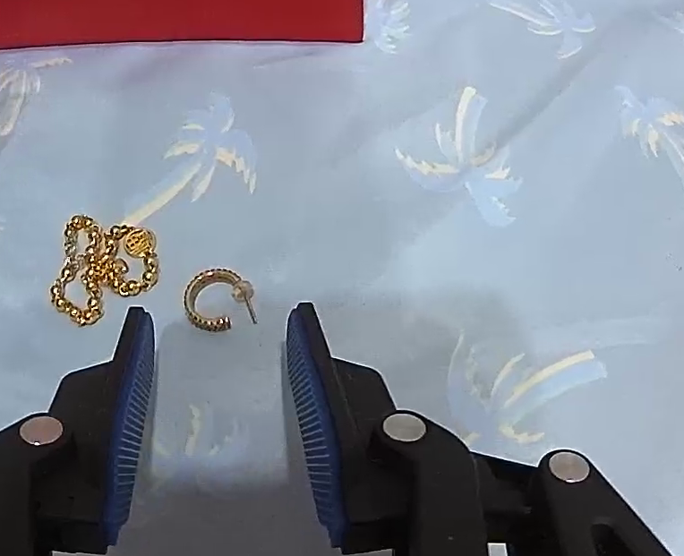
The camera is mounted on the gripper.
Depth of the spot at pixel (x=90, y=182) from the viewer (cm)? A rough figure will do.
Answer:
Approximately 17 centimeters.
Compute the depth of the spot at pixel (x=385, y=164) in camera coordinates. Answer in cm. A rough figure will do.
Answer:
Approximately 17 centimeters.
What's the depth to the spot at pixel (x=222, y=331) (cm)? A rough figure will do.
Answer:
Approximately 14 centimeters.
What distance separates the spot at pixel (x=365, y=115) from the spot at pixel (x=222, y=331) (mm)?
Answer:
Approximately 89 millimeters.
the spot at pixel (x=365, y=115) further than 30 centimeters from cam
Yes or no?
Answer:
No.
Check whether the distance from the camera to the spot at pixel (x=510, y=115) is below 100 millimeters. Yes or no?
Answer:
No.
